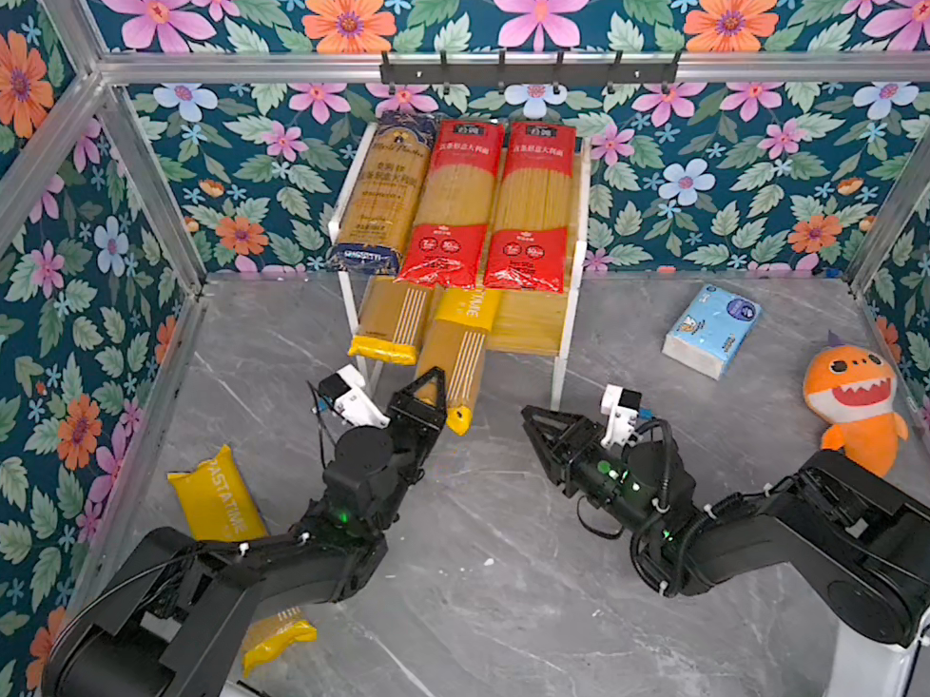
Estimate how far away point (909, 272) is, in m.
1.133
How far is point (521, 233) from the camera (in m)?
0.777
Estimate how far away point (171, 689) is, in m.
0.438
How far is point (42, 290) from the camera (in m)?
0.884
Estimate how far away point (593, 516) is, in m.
0.809
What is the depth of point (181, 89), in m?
0.996
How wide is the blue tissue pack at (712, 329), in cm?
10.3
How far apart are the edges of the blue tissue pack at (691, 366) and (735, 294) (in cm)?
14.7
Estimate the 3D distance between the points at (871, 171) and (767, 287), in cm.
24.2
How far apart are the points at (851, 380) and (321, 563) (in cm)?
75.9
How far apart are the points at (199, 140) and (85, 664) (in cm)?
81.6
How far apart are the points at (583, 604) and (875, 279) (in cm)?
79.9
